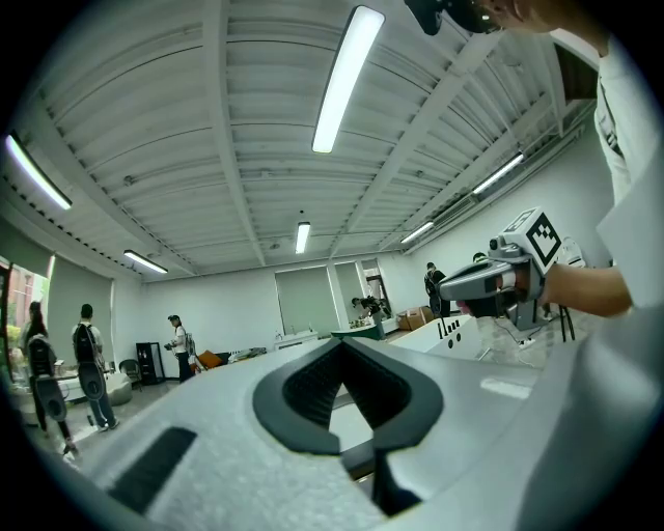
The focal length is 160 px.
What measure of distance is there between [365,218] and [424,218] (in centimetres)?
191.4

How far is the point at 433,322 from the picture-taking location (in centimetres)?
232.5

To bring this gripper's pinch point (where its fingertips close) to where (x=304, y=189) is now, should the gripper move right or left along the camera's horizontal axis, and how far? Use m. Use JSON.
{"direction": "left", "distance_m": 0.476}

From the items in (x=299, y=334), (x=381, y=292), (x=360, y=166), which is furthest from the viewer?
(x=381, y=292)

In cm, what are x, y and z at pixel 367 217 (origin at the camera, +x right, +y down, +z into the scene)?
(66.3, -98.5, 331.4)

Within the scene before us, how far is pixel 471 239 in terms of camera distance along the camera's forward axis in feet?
11.395

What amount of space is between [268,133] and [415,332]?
308.6cm

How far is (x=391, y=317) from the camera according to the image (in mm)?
4755

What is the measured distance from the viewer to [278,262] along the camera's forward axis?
4116mm

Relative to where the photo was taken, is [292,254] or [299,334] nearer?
[299,334]

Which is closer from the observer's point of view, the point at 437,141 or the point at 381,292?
the point at 437,141

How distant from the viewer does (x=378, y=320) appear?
154.39 inches

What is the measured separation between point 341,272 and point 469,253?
3790 millimetres

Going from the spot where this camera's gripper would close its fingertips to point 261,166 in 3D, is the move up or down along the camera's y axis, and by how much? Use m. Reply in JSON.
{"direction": "up", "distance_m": 1.160}

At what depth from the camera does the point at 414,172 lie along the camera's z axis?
2.185 meters

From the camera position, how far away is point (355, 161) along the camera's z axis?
1814mm

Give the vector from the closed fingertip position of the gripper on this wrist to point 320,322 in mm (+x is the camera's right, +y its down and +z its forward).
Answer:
(-492, 1625, 4108)

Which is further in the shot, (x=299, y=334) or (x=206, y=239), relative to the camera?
(x=299, y=334)

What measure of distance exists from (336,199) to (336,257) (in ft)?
8.578

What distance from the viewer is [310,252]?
4478mm

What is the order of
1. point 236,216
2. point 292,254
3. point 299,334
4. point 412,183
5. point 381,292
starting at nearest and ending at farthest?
point 236,216
point 412,183
point 299,334
point 292,254
point 381,292

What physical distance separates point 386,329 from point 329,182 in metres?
4.357

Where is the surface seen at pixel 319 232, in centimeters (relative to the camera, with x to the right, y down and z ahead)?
(-40.9, -66.1, 345.3)

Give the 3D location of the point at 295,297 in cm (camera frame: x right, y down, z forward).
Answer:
(-117.6, 97.4, 423.4)

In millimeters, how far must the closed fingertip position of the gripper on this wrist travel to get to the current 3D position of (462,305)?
208

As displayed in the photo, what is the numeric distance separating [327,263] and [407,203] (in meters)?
2.826

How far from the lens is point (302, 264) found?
4.594 m
